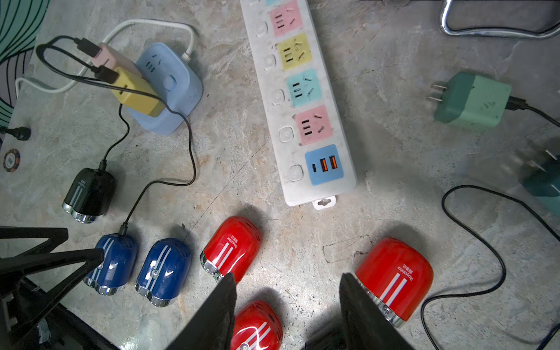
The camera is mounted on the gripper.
Which is bigger in real life, the green charger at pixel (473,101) or the blue square socket block at pixel (325,170)?
=> green charger
For the blue square socket block at pixel (325,170), the stationary target, which direction must the red shaver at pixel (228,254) be moved horizontally in the image?
=> right
The spot occupied by the blue square socket block at pixel (325,170) is where the green charger at pixel (473,101) needs to end up; what move in the camera's left/right, up/down and forward/back directions gets it there? (in inches) Use signs: + is right and up and forward.
=> -5.3, -2.4, 0.8
As seen in the frame, should the blue square socket block at pixel (325,170) be carried up or down to reach the red shaver?
=> down
Is the red shaver narrow enough to fit between gripper fingers that open to 3.5 inches?
=> Yes
